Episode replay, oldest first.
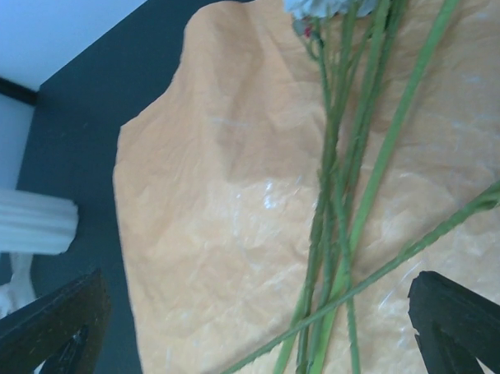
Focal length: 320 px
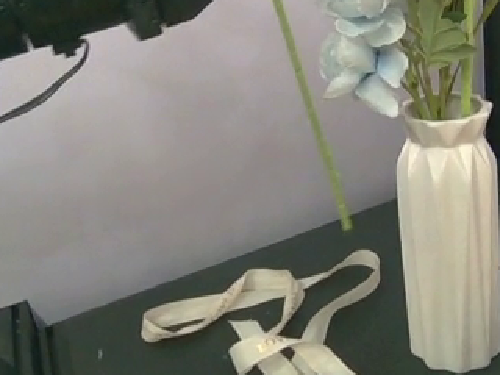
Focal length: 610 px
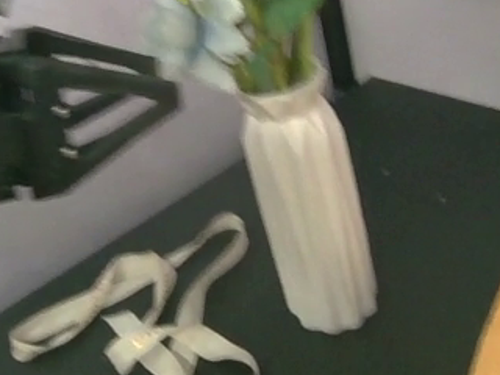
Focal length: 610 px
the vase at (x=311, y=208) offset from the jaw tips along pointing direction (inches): 13.2
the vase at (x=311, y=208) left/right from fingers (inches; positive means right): +1.9
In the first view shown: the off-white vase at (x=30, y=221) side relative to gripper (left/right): left
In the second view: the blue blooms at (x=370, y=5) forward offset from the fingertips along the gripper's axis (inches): 13.1
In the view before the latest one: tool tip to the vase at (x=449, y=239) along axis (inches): 13.3
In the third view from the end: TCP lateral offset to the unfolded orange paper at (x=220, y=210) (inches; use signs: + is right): -1.2
